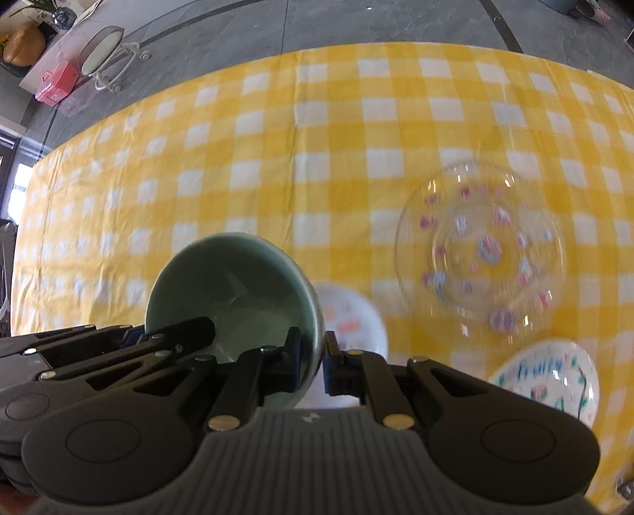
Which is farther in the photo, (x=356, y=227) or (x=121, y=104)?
(x=121, y=104)

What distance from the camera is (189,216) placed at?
0.888ft

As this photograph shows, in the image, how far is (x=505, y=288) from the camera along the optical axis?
0.200 metres

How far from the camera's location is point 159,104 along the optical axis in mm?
306

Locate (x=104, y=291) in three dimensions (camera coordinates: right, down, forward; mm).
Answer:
(-248, 29, 291)

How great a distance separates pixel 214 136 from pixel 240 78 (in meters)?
0.080

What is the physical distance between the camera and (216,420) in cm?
5.6

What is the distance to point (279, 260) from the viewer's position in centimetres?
12.7

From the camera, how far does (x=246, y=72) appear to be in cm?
27.9

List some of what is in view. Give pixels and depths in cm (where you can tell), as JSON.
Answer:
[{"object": "white dish", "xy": [352, 321], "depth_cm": 22.2}, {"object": "clear glass plate", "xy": [480, 246]}]

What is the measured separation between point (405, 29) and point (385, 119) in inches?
30.74

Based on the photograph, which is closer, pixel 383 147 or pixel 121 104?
pixel 383 147

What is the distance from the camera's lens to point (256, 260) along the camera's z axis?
0.140m

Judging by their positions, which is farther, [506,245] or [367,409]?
[506,245]

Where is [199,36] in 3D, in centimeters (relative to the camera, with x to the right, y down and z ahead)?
(-45.6, -93.3, 86.4)

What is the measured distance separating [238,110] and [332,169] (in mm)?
127

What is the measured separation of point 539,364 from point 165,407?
25.4 cm

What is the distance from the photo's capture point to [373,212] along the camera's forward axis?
0.231m
